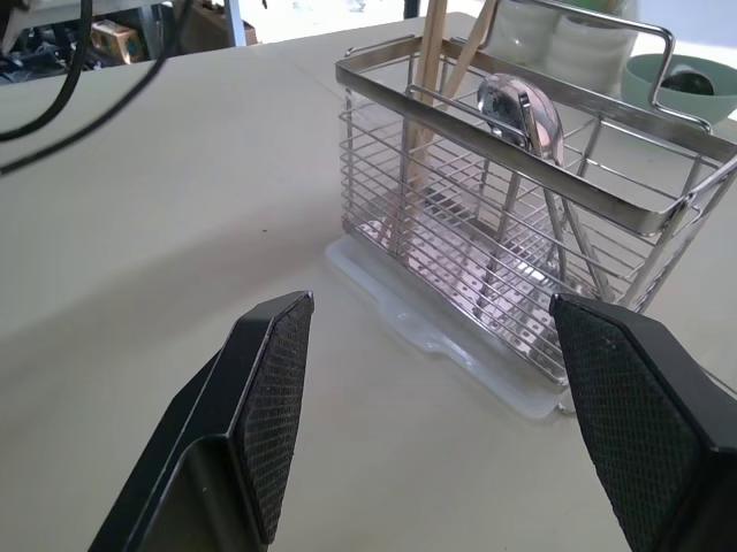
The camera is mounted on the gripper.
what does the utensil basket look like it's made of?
shiny metal wire
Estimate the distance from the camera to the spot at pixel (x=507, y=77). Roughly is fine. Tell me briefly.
Around 214mm.
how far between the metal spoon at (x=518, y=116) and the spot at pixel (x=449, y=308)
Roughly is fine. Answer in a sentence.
I'd say 137mm.
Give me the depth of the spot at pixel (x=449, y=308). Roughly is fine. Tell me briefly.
Roughly 302mm.
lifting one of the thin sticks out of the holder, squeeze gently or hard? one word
Gently
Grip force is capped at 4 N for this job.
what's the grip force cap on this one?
The grip force cap is 4 N.
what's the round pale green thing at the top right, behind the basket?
It's a bowl.
